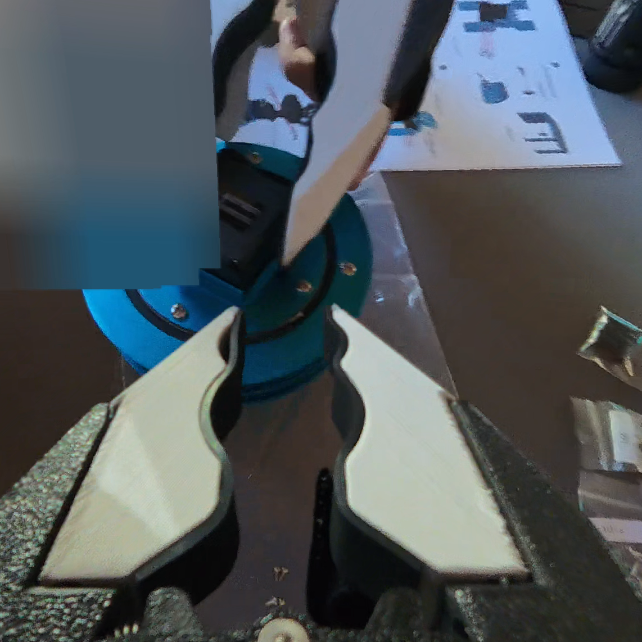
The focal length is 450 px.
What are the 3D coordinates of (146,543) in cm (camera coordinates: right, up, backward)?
(-2.6, -3.3, -6.2)

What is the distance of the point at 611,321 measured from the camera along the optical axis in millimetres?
279

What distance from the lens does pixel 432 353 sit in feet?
0.856

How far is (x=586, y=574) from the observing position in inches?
2.47

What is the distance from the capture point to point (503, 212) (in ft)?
1.031

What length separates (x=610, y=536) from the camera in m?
0.224

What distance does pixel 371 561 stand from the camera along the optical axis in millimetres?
68

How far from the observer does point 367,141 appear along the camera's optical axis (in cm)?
16.6

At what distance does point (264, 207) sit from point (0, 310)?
0.598 feet

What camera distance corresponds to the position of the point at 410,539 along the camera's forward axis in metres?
0.066

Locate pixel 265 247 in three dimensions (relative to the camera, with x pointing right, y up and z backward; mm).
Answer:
(-21, 26, -168)

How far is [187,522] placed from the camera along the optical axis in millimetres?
66

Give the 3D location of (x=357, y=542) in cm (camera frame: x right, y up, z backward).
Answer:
(0.5, -3.5, -6.8)
